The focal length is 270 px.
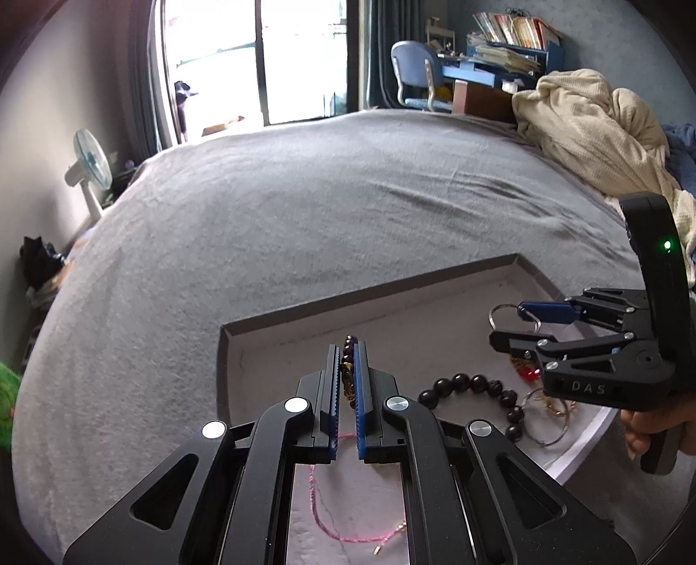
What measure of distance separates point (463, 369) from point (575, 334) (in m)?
0.131

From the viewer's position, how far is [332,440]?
2.69 inches

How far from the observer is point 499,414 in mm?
159

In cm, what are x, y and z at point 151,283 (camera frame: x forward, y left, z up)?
(24.8, 22.7, 0.5)

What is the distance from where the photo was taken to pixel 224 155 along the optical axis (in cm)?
54.9

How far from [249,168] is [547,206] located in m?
0.616

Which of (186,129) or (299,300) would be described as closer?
(299,300)

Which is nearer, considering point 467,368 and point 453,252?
point 467,368

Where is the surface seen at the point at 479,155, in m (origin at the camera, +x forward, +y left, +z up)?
(0.592, -0.349, 0.352)

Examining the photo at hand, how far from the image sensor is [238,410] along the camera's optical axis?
150 mm

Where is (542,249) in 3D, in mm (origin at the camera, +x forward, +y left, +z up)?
(304, -275, 53)

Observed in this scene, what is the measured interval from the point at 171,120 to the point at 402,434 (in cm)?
261.6

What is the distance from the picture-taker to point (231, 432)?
62 millimetres

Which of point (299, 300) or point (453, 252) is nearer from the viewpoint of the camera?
point (299, 300)

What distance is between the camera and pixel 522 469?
4.3 cm

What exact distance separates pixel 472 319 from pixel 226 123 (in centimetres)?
311.2

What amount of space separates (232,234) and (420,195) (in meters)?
0.280

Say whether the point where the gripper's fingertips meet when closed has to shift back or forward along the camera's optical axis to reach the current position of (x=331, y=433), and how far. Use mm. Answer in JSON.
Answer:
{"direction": "back", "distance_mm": 60}

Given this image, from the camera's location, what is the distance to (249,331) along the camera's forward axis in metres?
0.183

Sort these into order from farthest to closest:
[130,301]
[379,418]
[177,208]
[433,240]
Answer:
[177,208] → [433,240] → [130,301] → [379,418]

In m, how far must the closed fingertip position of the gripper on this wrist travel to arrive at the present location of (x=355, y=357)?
0.023

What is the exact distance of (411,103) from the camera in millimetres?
1224

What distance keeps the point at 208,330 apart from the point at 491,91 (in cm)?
131.4

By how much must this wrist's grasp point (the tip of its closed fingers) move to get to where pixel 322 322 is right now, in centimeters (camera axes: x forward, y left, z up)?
(7.4, 1.9, 0.8)

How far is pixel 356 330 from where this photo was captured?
0.216 m

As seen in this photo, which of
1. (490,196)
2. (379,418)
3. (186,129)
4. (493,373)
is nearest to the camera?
(379,418)

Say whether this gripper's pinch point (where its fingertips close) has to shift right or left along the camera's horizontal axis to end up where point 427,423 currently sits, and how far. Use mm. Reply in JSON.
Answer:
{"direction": "right", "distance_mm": 23}
